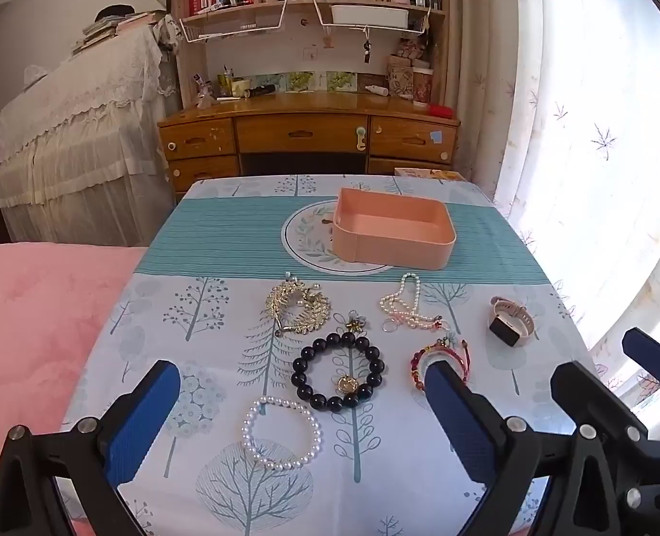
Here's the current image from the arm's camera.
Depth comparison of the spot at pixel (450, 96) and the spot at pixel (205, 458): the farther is the spot at pixel (450, 96).
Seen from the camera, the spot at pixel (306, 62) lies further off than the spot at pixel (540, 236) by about 678 mm.
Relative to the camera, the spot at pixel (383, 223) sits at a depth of 478 mm.
